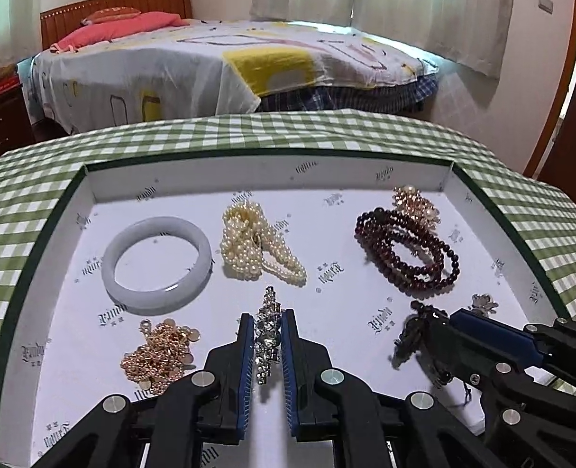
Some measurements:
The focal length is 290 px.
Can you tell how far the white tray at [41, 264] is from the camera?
~4.9 inches
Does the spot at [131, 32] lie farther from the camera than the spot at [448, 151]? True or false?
true
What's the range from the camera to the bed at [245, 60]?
~16.2 inches
